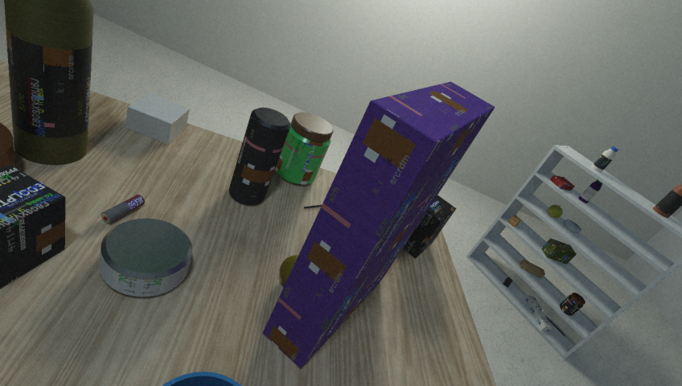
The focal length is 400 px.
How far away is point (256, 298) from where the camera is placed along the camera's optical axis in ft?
1.46

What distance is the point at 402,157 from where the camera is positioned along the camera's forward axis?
27.1 centimetres

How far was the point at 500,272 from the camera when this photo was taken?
223.6 centimetres

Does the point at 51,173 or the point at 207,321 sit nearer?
the point at 207,321

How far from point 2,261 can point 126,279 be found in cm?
9.6

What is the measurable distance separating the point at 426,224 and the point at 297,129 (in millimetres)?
242

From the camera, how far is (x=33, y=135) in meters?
0.46

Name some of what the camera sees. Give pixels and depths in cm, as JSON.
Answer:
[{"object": "can", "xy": [259, 155], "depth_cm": 51.7}, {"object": "box", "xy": [157, 117], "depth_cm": 58.7}]

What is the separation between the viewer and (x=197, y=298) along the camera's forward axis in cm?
41.7

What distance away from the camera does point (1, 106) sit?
532mm

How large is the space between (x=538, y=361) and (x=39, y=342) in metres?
1.97

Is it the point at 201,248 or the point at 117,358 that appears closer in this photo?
the point at 117,358

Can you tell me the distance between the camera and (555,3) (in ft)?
7.73

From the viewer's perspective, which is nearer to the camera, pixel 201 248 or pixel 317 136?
pixel 201 248

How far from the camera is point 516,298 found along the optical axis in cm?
209.1

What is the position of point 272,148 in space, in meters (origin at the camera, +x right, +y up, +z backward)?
(-0.089, 0.058, -0.515)

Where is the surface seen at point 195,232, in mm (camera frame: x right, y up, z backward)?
(-180, -49, -488)

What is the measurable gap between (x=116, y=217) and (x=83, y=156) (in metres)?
0.13
